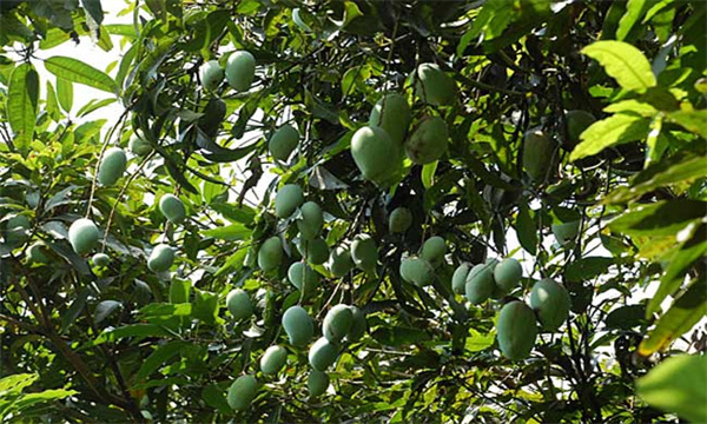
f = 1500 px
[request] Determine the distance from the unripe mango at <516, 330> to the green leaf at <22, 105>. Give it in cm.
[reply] roughly 111 centimeters
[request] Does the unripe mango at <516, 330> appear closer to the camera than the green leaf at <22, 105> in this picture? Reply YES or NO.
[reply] YES
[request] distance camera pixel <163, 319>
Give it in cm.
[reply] roughly 312 centimeters
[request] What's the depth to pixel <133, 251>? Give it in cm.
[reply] roughly 373 centimeters
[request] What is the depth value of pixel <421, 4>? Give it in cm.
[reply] roughly 241 centimeters
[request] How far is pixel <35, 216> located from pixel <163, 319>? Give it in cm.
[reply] roughly 63 centimeters
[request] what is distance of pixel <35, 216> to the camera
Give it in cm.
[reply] roughly 359 centimeters
